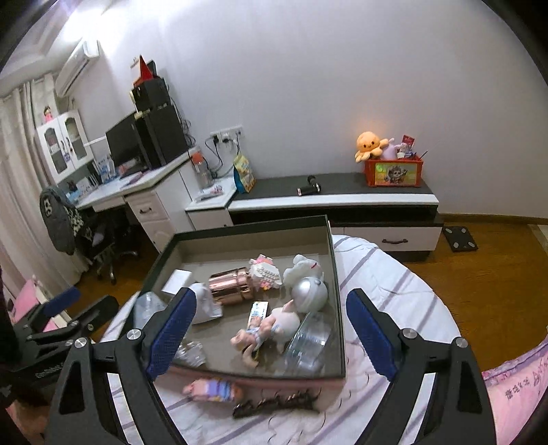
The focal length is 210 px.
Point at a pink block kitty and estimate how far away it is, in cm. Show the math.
Position in the image: (265, 272)
Edge pixels: (250, 279), (277, 267)
Size in the image = √((277 - 250)² + (279 - 267)²) = 30 px
Actual size ≈ 4.0 cm
Distance from the camera = focal length × actual size / size in the image = 210 × 4.0 / 30 = 28.0 cm
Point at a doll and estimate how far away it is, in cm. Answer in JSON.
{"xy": [271, 327], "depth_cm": 19.6}
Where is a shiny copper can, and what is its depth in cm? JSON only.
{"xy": [233, 286], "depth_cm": 26.2}
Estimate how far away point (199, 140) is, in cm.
133.3
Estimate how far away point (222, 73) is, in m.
0.990
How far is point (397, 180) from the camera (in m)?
0.973
